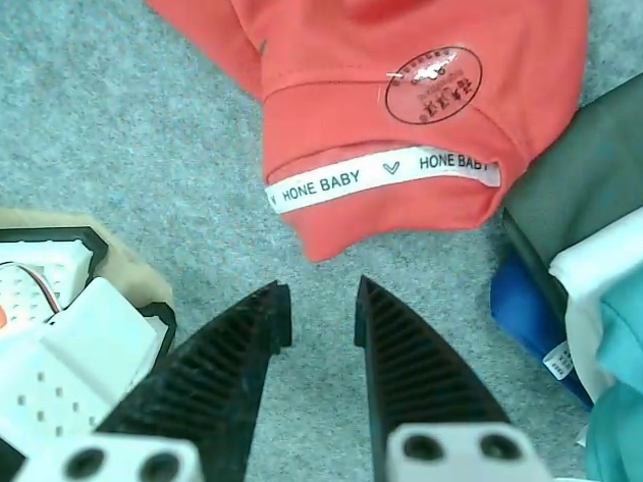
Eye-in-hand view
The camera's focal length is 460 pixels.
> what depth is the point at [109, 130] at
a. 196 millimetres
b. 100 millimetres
a. 196 millimetres
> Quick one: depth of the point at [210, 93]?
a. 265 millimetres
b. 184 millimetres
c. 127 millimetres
b. 184 millimetres
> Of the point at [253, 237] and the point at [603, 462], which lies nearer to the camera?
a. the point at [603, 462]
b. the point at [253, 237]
a. the point at [603, 462]
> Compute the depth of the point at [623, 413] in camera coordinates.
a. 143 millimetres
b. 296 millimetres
a. 143 millimetres
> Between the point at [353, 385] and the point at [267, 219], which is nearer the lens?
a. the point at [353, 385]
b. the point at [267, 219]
b. the point at [267, 219]
